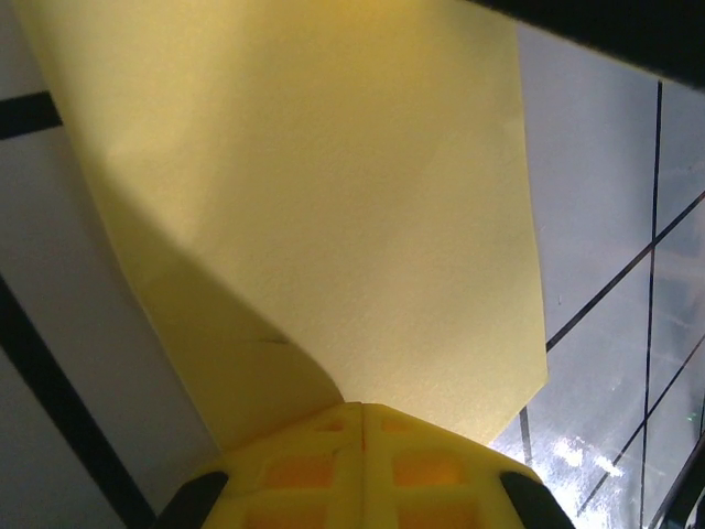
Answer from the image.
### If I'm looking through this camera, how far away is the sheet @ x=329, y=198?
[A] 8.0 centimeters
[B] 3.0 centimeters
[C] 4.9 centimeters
A

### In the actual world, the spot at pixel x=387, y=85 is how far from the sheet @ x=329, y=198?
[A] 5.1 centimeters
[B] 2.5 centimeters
B

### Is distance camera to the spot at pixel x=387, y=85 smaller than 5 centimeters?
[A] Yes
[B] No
B

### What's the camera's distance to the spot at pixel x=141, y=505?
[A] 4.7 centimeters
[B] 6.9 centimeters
B

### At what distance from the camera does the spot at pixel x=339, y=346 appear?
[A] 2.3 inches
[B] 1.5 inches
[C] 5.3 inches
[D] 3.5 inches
D

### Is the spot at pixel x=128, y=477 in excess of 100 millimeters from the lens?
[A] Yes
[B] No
B

